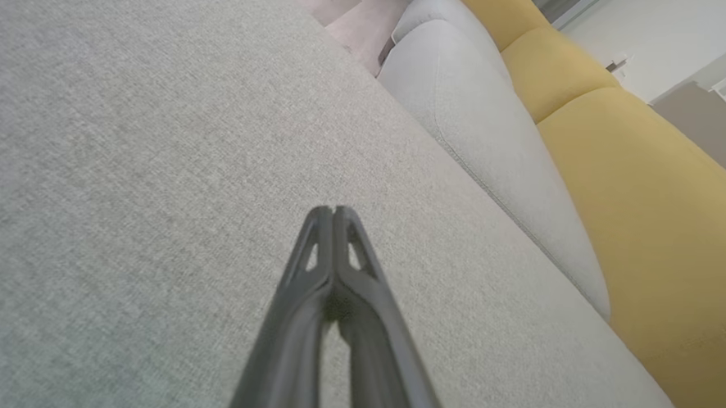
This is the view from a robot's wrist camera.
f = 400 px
1. Estimate the distance from the camera to pixel x=397, y=172.
[a] 30.3 cm
[b] 53.7 cm
[c] 9.6 cm
[d] 17.1 cm
[a]
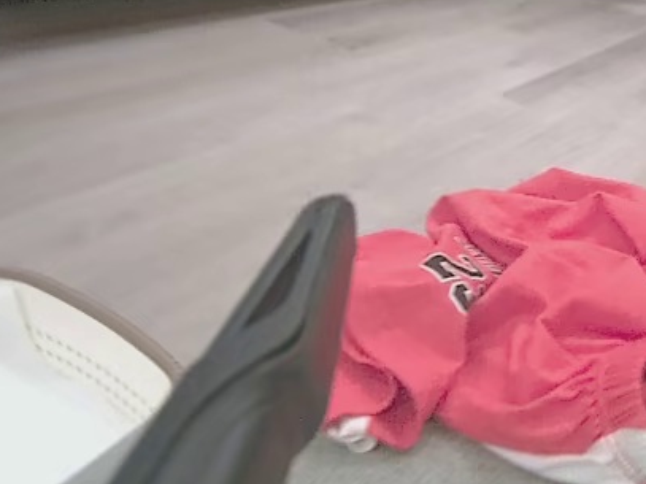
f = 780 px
2. Estimate the distance from the camera to the white basket @ x=81, y=361.
[a] 41.8 cm
[b] 73.9 cm
[b]
